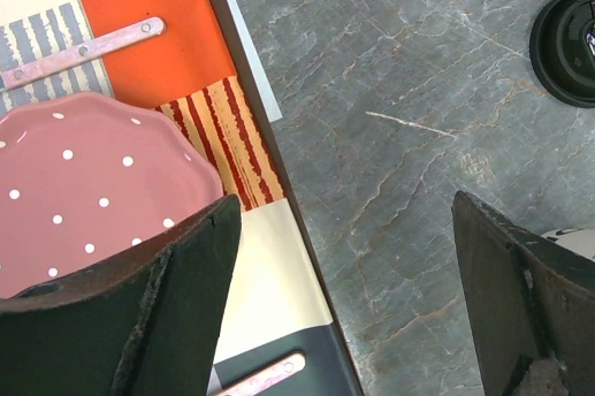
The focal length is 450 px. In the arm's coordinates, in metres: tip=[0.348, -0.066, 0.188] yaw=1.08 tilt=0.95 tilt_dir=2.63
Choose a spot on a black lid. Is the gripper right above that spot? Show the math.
Black lid: pixel (590, 43)
Spot straight below the gripper: (344, 188)
Gap right in the picture ≈ 0.175 m
Gap up in the picture ≈ 0.101 m
Picture right, in the arm's axes = (cos(yaw), sin(yaw)) = (cos(1.08), sin(1.08)) = (0.471, 0.882)
Picture up, in the arm's axes = (-sin(yaw), cos(yaw)) = (-0.882, 0.471)
Move = gap right × picture right + gap up × picture up = 0.175 × (0.471, 0.882) + 0.101 × (-0.882, 0.471) = (-0.007, 0.202) m
Target = tip + move = (0.348, -0.066) + (-0.007, 0.202) = (0.341, 0.136) m
Distance to move = √((-0.007)² + 0.202²) = 0.202 m
Lined up (within 0.02 m)? 0.202 ≥ 0.02, so no
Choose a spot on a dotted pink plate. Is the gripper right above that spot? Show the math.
Dotted pink plate: pixel (84, 175)
Spot straight below the gripper: (344, 188)
Gap right in the picture ≈ -0.179 m
Gap up in the picture ≈ 0.010 m
Picture right, in the arm's axes = (cos(yaw), sin(yaw)) = (cos(1.08), sin(1.08)) = (0.471, 0.882)
Picture up, in the arm's axes = (-sin(yaw), cos(yaw)) = (-0.882, 0.471)
Move = gap right × picture right + gap up × picture up = -0.179 × (0.471, 0.882) + 0.010 × (-0.882, 0.471) = (-0.093, -0.153) m
Target = tip + move = (0.348, -0.066) + (-0.093, -0.153) = (0.255, -0.219) m
Distance to move = √((-0.093)² + (-0.153)²) = 0.179 m
Lined up (within 0.02 m)? 0.179 ≥ 0.02, so no
